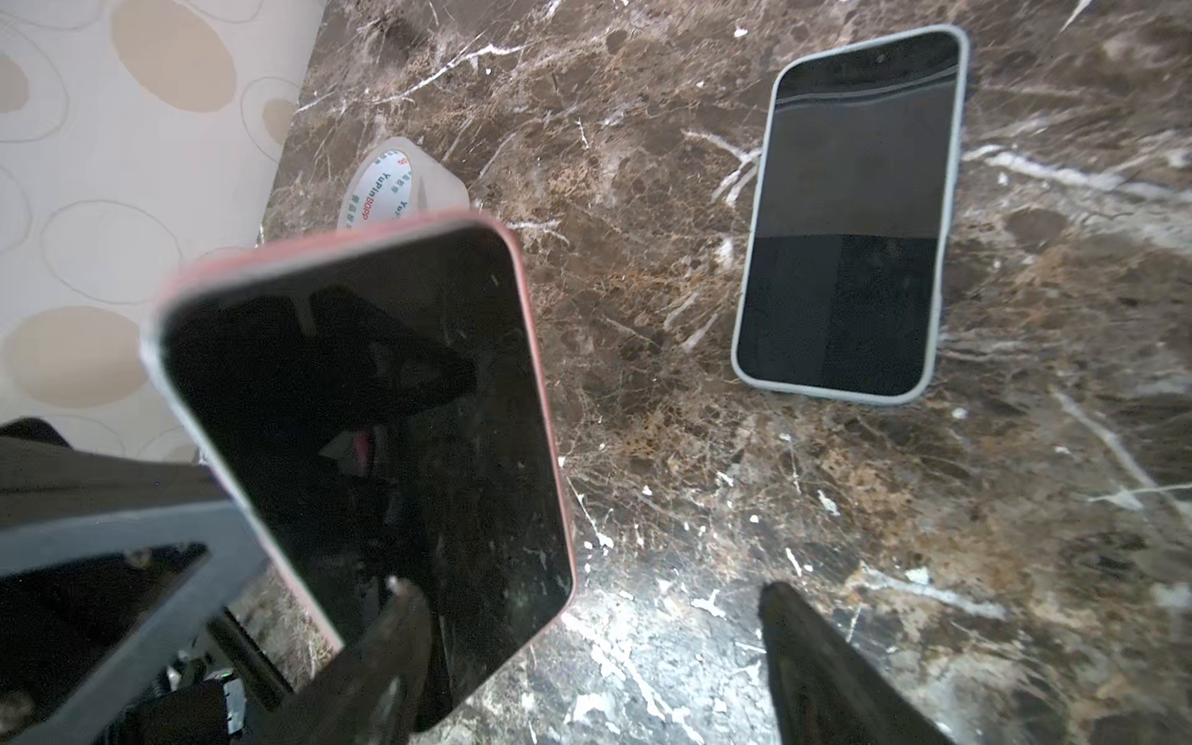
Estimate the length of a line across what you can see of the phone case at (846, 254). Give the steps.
Real size ≈ 15.1 cm
Edge pixels: (827, 397), (877, 38)
Size in pixels = √((877 - 827)² + (397 - 38)²) = 362 px
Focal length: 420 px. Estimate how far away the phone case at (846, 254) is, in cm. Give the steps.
Distance = focal length · real size / size in pixels = 420 · 15.1 / 362 = 17.5 cm
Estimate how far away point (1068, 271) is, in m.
0.149
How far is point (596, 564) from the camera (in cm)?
21.8
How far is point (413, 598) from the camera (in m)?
0.089
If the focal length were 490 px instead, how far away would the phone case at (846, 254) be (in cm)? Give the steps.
Distance = focal length · real size / size in pixels = 490 · 15.1 / 362 = 20.4 cm
